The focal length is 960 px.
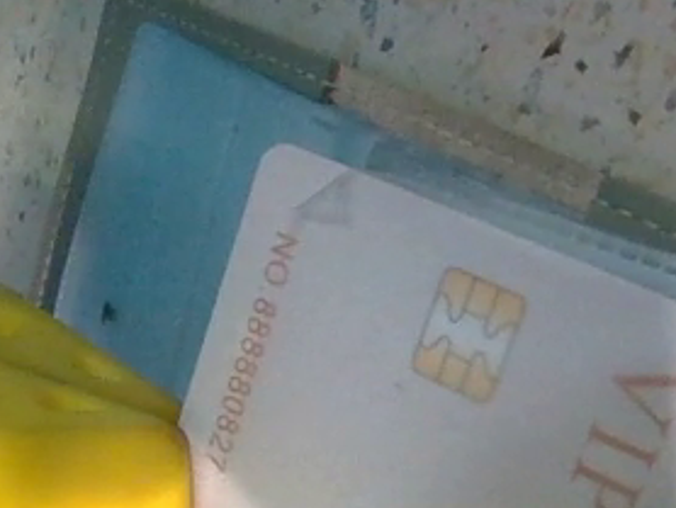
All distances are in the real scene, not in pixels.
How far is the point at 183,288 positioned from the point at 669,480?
0.084 metres

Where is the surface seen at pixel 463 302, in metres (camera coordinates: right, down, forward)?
(0.013, 0.005, 0.094)

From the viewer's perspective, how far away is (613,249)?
0.296ft

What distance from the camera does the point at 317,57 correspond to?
13.3 cm

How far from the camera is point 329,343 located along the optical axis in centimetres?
9.9

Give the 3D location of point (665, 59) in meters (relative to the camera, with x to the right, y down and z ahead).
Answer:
(0.033, -0.020, 0.094)

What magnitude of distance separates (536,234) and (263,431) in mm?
35

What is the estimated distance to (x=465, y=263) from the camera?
9.5 cm

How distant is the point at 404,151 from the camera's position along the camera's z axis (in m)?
0.109

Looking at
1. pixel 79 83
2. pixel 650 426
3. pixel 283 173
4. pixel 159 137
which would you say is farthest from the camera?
pixel 79 83

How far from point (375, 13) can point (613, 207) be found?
4.5 cm

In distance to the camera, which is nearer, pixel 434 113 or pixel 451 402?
pixel 451 402

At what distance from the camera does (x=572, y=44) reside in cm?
10.3

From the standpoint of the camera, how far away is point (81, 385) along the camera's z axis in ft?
0.343

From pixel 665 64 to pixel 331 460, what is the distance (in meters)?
0.053

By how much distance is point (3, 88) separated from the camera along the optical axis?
20.4cm

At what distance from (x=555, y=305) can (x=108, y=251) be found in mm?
95

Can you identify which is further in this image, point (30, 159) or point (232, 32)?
point (30, 159)

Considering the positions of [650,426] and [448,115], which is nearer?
[650,426]

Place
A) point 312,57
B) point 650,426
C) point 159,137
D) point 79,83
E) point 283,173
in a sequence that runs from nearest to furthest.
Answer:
1. point 650,426
2. point 283,173
3. point 312,57
4. point 159,137
5. point 79,83

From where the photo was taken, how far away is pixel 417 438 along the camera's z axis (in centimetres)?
9.4

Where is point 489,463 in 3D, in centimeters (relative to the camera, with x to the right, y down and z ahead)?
(1.5, 2.0, 9.0)
